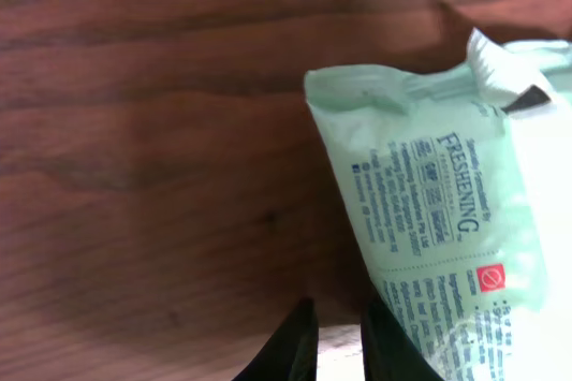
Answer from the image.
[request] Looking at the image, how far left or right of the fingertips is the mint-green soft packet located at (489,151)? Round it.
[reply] About 3 cm right, I think.
